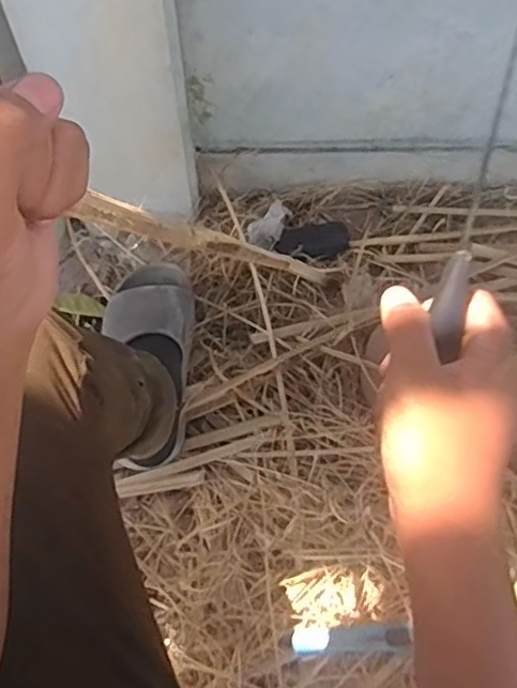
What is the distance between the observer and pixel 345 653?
0.703 metres

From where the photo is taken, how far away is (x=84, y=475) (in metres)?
0.388

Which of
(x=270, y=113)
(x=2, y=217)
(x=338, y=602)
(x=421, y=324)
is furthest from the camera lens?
(x=270, y=113)

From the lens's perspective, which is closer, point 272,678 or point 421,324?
point 421,324

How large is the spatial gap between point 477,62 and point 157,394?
57.6 centimetres

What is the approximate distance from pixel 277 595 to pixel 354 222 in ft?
1.797

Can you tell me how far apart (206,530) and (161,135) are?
48.9cm

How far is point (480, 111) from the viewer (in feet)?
2.801

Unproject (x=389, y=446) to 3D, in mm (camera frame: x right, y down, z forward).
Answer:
(61, 47, 304)

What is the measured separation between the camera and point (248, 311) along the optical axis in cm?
94.3

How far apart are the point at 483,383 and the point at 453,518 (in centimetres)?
6.3

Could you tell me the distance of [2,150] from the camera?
0.187 m

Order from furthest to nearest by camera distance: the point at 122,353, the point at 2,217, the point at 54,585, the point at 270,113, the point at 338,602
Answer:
the point at 270,113 → the point at 338,602 → the point at 122,353 → the point at 54,585 → the point at 2,217

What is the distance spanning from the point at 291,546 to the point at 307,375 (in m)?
0.215

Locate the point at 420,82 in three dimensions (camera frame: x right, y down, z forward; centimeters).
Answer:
(21.6, -34.8, 81.1)

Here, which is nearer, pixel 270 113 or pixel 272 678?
pixel 272 678

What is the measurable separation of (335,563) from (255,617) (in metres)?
0.105

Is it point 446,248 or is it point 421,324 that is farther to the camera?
point 446,248

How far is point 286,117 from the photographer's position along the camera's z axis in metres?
0.874

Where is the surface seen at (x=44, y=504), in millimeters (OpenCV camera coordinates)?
(-118, 87, 358)

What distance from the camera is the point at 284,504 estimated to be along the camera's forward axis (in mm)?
782

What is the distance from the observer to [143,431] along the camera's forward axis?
2.233 feet

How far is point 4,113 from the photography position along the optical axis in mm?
182
